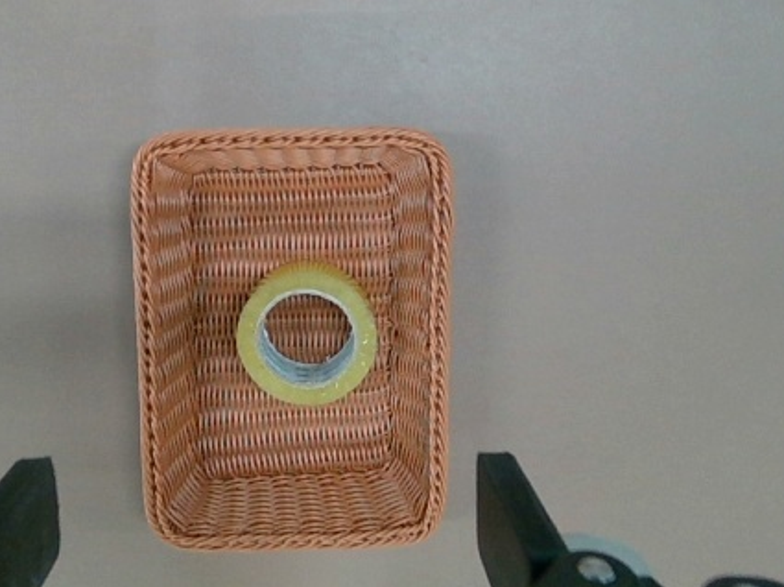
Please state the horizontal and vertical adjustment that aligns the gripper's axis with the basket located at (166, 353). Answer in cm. left: 10.6 centimeters, down: 10.7 centimeters
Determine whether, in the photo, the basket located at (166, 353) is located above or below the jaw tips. above
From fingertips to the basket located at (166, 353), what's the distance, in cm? 43.7 centimeters
